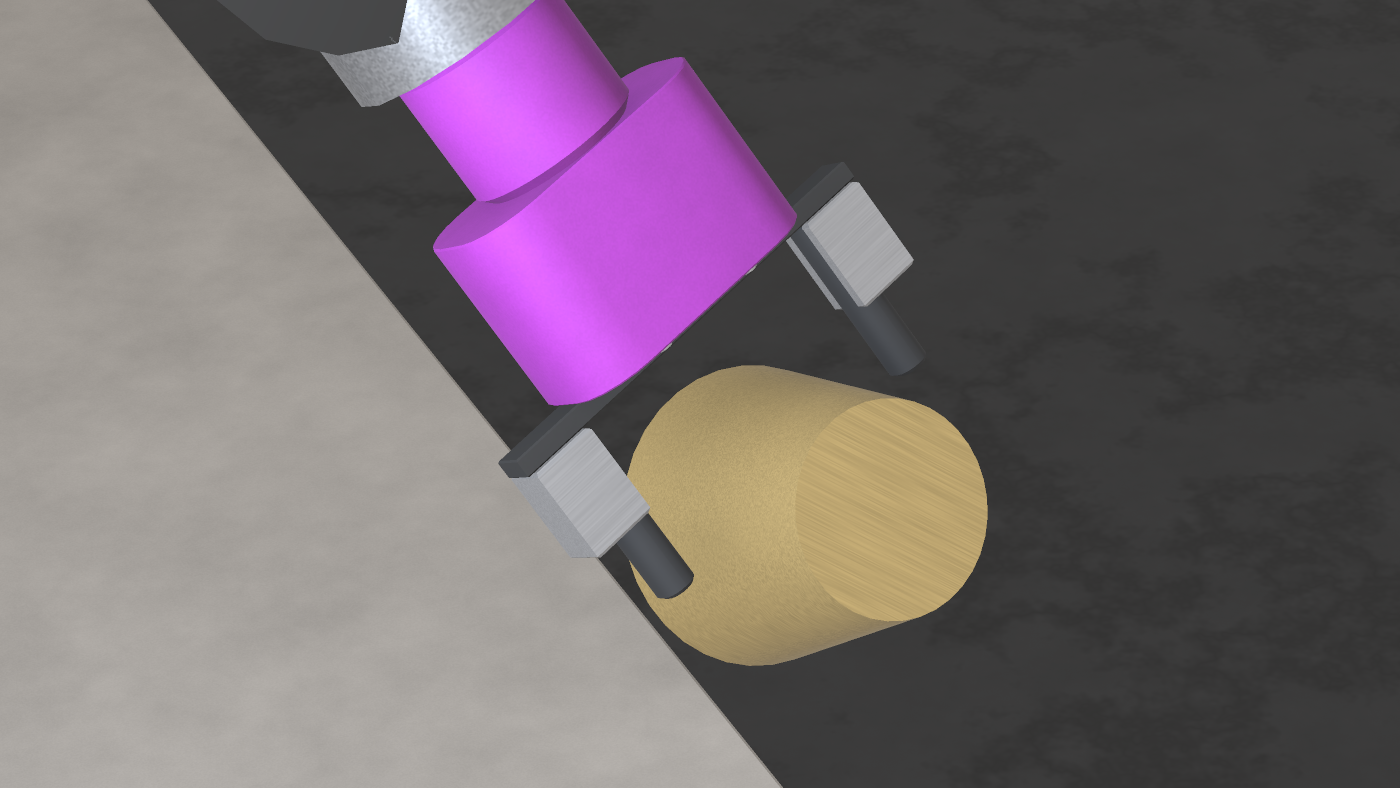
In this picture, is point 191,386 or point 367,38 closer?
point 367,38

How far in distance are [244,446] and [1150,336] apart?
1556mm

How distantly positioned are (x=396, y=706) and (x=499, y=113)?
0.594 meters

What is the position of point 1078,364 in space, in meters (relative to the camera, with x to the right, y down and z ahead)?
(0.298, -0.023, 3.226)

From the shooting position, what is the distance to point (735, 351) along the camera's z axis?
3.268 meters

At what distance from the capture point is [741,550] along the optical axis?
1.120 metres

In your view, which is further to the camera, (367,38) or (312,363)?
(312,363)

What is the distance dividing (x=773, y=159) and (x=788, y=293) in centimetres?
22.2

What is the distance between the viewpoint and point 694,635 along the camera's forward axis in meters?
1.162

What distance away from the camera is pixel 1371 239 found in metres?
3.363

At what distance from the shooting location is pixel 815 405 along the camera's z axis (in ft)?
3.675

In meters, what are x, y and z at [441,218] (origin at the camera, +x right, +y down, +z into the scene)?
(-0.219, -0.149, 3.470)

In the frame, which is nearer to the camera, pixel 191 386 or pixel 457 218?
pixel 457 218

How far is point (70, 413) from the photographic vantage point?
72.24 inches

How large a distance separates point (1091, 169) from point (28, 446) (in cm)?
179.6

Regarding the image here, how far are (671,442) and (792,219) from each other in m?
0.076

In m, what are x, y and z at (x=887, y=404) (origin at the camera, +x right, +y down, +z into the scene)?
(0.051, 0.003, 1.114)

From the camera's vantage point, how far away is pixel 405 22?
3.502 ft

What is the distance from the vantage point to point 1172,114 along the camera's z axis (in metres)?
3.555

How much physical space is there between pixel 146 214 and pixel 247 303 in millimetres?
104

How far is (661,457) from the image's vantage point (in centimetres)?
115.2
